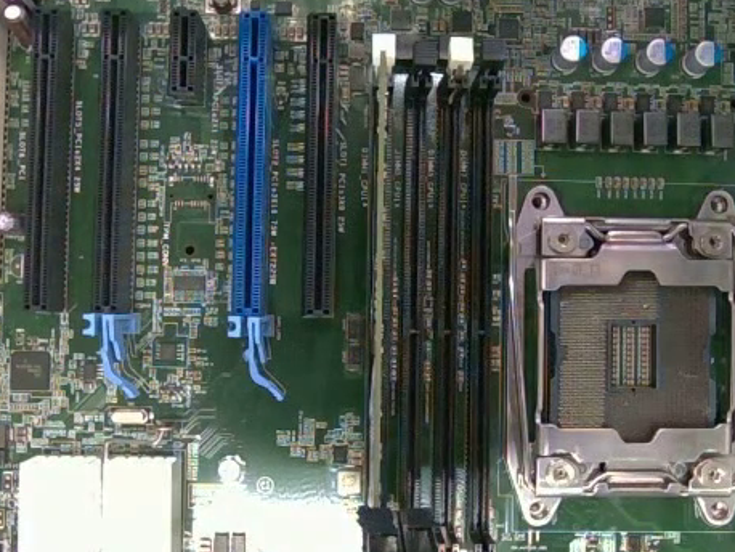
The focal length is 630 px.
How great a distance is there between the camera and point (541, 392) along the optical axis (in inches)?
7.44

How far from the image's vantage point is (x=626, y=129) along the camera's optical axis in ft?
0.632

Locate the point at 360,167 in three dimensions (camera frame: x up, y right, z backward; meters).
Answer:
(0.033, -0.002, -0.195)

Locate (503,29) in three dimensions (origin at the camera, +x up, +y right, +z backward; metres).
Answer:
(0.077, 0.042, -0.198)

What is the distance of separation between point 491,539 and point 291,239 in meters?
0.109

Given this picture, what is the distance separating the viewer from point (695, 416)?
190mm

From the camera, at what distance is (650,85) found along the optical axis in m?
0.198

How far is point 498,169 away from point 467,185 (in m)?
0.011

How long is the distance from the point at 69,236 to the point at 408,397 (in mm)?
114

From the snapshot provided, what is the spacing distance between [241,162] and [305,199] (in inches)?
0.85

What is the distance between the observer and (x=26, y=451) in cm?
18.8

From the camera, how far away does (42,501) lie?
0.177 m

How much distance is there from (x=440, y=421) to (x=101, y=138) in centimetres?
13.3

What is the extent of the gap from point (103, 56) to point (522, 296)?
14.6cm

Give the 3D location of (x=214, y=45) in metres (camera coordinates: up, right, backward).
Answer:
(0.071, -0.047, -0.197)

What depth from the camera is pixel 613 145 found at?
19.3 centimetres

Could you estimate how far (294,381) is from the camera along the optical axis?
0.191 meters

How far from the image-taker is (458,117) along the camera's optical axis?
0.636 feet
